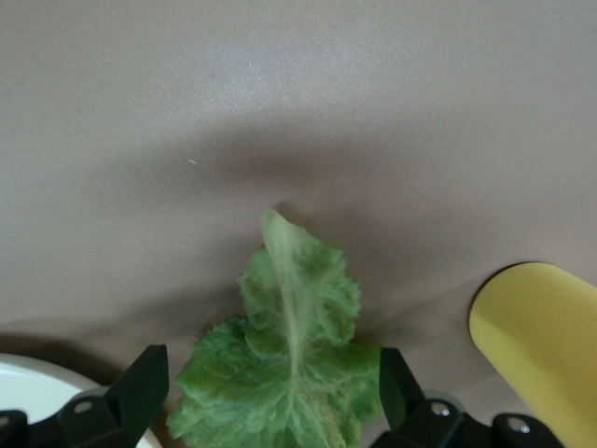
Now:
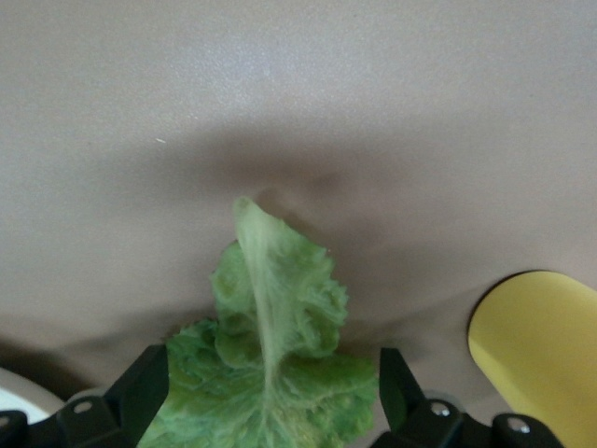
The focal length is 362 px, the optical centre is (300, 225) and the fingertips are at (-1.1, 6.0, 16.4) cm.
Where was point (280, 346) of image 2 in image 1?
[304, 337]
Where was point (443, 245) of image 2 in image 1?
[444, 241]
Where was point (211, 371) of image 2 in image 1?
[241, 362]
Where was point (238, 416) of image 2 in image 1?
[268, 400]
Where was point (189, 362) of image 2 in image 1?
[221, 355]
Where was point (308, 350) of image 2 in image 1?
[328, 340]
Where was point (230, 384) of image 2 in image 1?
[259, 373]
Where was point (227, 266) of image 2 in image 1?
[253, 269]
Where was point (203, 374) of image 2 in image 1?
[235, 365]
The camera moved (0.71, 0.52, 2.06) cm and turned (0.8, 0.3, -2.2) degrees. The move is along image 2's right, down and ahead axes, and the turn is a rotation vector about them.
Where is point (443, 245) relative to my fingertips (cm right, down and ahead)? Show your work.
Match in image 1: (444, 241)
Lens distortion: small
Without the rotation = (444, 241) rotated by (-0.8, -0.3, 2.2) degrees = (441, 252)
Shift in y = 252 - 245 = 7 px, too small to triangulate
Estimated depth ≈ 16.9 cm
Right of the camera = (x - centre x) · depth / focal length = (443 - 300) · 16.9 / 362 = 6.7 cm
Down from the camera = (y - centre y) · depth / focal length = (245 - 225) · 16.9 / 362 = 0.9 cm
From the fingertips = (right, down, depth) - fingertips = (6.7, 0.9, 16.9) - (-1.1, 6.0, 16.4) = (7.8, -5.1, 0.5) cm
Is that point where the fingertips would close? no
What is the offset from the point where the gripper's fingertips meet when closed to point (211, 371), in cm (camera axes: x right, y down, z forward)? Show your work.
Match in image 1: (241, 362)
Lens distortion: small
Without the rotation = (241, 362) rotated by (-0.8, -0.3, 2.2) degrees = (233, 366)
Shift in x = 233 - 211 = 22 px
Pixels from centre = 233 - 300 = -67 px
Depth = (focal length · move right - pixels from centre · move ahead) / shift = (362 · 0.71 - (-67) · 2.06) / 22 = (257.02 - (-138.02)) / 22 = 395.04 / 22 = 18.0 cm
Right of the camera = (x - centre x) · depth / focal length = (211 - 300) · 18.0 / 362 = -4.4 cm
Down from the camera = (y - centre y) · depth / focal length = (371 - 225) · 18.0 / 362 = 7.3 cm
From the fingertips = (right, down, depth) - fingertips = (-4.4, 7.3, 18.0) - (-1.1, 6.0, 16.4) = (-3.3, 1.3, 1.6) cm
Is that point where the fingertips would close? maybe
